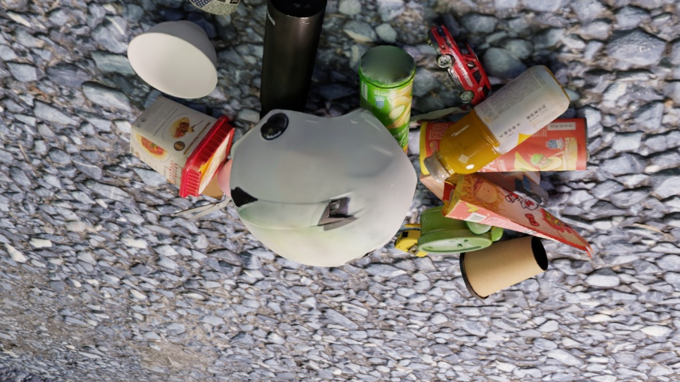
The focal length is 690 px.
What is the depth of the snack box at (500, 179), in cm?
101.3
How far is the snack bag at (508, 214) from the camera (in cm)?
96.9
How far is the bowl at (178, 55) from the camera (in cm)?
89.7
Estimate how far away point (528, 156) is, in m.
0.87
